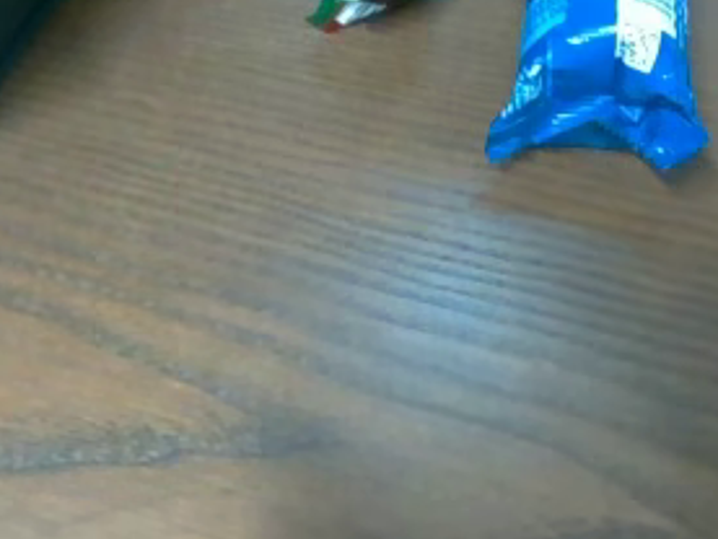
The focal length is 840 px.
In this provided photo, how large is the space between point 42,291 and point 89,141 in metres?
0.05

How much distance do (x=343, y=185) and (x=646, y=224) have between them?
8.2 centimetres

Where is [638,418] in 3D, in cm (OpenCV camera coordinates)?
(6.5, 3.5, 19.7)

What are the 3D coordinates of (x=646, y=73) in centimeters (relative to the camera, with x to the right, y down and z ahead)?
(7.1, -4.8, 21.0)

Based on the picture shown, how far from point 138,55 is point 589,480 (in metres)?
0.18

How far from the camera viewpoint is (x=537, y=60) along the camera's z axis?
0.711ft

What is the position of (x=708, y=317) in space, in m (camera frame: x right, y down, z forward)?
(0.087, 0.012, 0.212)

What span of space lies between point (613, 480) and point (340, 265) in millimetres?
84

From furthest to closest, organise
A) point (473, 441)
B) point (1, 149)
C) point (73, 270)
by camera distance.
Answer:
1. point (1, 149)
2. point (73, 270)
3. point (473, 441)

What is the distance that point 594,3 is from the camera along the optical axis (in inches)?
8.40

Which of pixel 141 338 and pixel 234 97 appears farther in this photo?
pixel 234 97

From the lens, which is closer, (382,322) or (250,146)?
(382,322)

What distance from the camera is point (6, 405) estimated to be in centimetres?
19.5

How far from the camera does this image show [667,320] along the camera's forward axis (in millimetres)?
211

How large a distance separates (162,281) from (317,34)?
0.313 feet

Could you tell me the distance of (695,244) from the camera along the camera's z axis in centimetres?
22.3

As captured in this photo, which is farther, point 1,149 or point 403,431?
point 1,149

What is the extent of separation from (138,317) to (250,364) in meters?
0.03

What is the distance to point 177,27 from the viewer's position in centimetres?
26.1

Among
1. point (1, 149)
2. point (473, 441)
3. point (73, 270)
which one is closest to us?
point (473, 441)

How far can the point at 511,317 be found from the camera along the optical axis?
0.690 feet

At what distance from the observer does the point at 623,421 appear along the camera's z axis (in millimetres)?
197

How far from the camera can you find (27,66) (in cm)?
25.0
